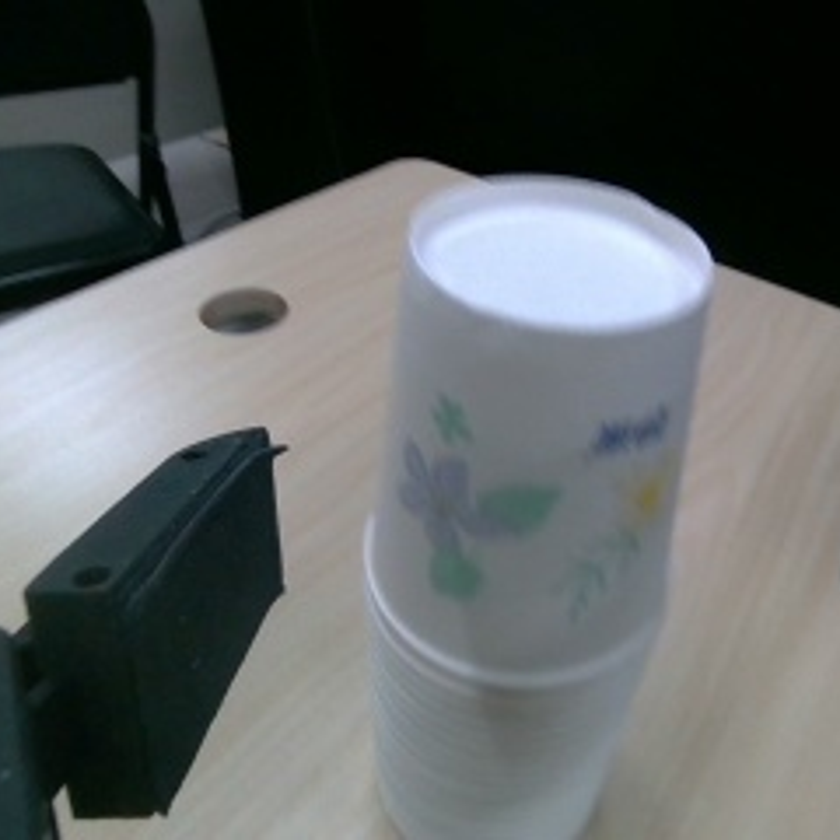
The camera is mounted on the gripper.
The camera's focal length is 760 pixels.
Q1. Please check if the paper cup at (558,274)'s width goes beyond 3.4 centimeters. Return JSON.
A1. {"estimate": true}

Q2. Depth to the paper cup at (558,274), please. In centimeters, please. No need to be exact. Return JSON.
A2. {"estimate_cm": 14}

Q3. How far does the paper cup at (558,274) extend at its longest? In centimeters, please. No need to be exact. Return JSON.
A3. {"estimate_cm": 10}

